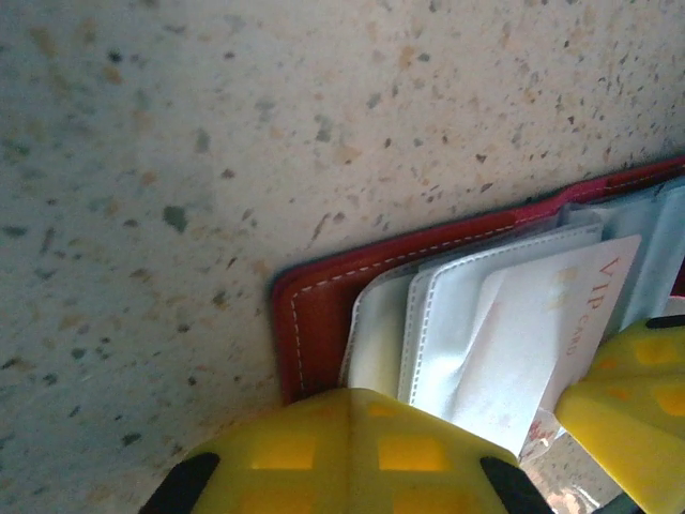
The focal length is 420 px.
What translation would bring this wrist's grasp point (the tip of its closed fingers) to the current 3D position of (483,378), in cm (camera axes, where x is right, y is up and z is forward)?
(3.3, 0.4, 0.9)

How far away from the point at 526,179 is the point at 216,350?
8.0cm

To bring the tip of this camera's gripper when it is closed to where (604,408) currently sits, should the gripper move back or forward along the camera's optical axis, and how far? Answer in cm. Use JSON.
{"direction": "forward", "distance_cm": 2.6}

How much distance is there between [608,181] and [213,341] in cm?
11.4

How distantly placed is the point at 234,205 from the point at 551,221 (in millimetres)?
81

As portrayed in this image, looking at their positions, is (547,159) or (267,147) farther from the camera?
(547,159)

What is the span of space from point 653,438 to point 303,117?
4.76 inches

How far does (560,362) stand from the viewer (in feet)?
0.39

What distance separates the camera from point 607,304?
0.12 metres

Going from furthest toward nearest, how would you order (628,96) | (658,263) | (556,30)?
(658,263)
(628,96)
(556,30)

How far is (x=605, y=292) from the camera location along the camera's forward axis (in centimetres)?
11.3

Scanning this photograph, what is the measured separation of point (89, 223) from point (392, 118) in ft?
0.17

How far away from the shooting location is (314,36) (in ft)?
0.20

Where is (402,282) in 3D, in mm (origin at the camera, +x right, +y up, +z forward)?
(12, -5, 83)

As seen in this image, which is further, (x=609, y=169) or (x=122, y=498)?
(x=609, y=169)

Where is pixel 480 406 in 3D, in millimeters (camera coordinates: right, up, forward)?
(36, -39, 107)

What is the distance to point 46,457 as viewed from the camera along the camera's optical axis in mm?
65

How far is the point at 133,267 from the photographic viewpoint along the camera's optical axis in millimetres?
61

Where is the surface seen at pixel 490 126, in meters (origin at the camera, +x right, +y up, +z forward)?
(0.031, 0.027, 0.088)

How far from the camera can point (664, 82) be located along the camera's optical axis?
117mm

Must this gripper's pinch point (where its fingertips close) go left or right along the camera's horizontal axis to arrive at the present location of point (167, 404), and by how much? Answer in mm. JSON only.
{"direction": "left", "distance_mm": 32}

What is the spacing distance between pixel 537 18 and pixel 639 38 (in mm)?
41

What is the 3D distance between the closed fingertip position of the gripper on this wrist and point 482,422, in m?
0.04

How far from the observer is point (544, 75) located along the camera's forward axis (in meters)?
0.09

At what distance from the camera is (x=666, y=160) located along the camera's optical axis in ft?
0.44

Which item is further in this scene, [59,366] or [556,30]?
[556,30]

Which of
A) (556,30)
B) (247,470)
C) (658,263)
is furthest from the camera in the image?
(658,263)
